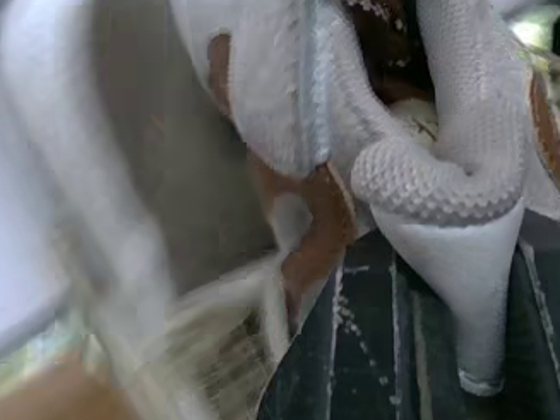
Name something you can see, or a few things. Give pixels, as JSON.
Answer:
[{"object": "shoe", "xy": [401, 112]}]

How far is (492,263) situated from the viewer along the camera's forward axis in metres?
0.069

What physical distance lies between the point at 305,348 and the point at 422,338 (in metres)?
0.011

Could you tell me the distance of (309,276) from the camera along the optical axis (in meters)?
0.105

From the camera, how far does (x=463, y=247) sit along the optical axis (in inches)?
2.70

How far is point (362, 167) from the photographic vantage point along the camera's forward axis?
74 millimetres

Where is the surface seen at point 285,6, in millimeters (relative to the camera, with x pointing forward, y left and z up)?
(91, -1, 27)

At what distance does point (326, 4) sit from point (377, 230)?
3.3 centimetres

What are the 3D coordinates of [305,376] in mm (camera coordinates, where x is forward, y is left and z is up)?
(64, -2, -15)

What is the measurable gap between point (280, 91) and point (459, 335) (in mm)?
41

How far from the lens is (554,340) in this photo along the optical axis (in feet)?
0.200

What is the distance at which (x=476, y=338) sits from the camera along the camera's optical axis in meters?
0.072

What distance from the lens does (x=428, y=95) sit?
0.095 metres

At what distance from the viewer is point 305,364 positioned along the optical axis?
0.065m

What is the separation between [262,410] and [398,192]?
0.082 ft
